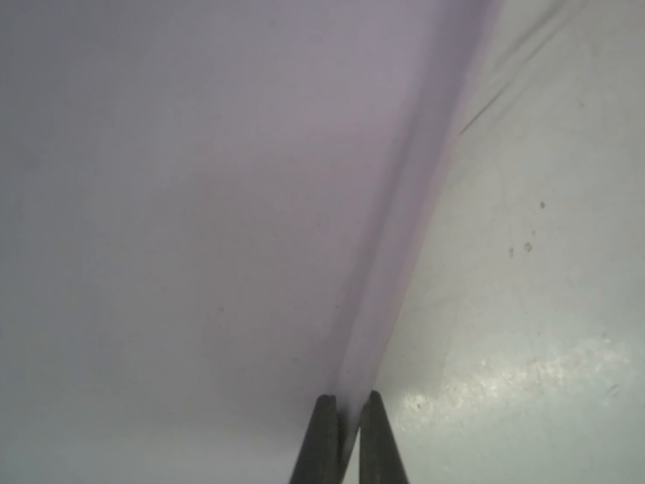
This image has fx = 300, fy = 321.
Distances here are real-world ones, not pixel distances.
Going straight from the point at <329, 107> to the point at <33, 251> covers 110 mm.
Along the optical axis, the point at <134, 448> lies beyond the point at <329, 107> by 27 mm.
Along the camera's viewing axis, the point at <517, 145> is 83 mm out.
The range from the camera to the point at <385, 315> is 96 mm.
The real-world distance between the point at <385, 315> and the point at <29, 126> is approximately 127 mm.
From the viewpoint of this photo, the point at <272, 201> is 93 mm away.
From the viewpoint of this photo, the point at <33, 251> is 102 mm away.
